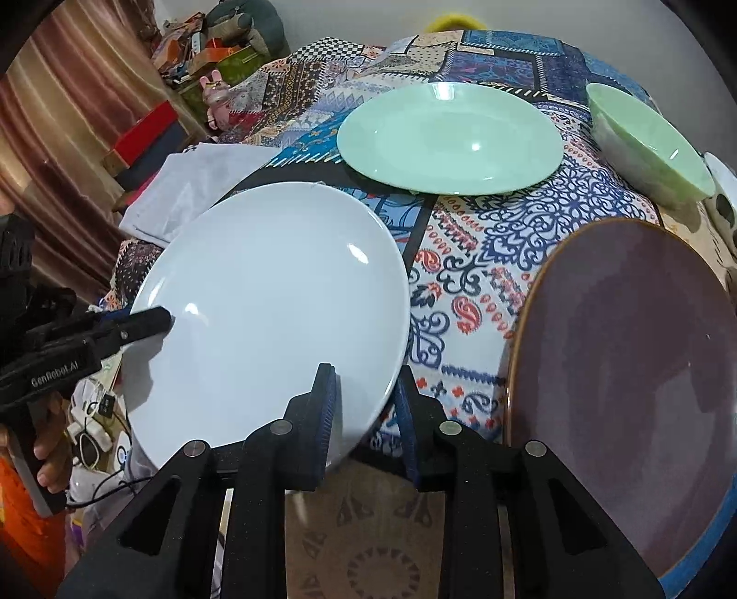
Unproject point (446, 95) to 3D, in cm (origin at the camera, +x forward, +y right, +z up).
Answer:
(21.4, 8.4, 20.8)

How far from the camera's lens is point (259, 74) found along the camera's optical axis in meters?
0.61

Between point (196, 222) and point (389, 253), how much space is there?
14.7 centimetres

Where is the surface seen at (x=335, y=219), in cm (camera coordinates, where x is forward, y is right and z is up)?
(15.6, -1.4, 4.9)

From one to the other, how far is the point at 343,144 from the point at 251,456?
8.22 inches

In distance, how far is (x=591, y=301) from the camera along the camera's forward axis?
0.09 meters

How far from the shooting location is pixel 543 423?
8.0 centimetres

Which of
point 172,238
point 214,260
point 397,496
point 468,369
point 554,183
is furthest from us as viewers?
point 172,238

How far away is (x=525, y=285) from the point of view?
11.8 centimetres

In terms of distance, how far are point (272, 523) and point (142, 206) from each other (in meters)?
0.74

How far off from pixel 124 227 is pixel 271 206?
0.61 meters

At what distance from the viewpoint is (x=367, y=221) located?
5.75 inches

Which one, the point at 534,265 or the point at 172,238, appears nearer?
the point at 534,265

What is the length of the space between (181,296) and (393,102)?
0.829ft

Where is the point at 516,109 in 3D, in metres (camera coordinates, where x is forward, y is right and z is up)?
(0.181, 0.140, 0.175)

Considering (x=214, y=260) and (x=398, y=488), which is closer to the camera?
(x=398, y=488)

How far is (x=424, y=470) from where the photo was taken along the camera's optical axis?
0.06m

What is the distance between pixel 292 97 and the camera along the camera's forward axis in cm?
65.4

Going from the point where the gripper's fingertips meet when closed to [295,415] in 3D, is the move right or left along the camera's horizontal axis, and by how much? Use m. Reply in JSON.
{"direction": "left", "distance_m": 0.022}

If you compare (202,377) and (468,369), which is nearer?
(468,369)

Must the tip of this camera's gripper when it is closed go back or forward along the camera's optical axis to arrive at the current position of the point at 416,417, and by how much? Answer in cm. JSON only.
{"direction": "back", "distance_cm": 4.6}

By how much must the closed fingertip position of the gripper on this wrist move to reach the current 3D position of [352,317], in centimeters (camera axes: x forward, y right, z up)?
(0.7, -0.5, 3.1)

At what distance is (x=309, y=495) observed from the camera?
0.10 m

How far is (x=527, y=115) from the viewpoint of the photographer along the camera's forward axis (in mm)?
173

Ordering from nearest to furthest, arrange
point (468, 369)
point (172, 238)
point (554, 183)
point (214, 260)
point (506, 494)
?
point (506, 494)
point (468, 369)
point (554, 183)
point (214, 260)
point (172, 238)

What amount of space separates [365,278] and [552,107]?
25.3 centimetres

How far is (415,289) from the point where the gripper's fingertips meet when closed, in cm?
5.3
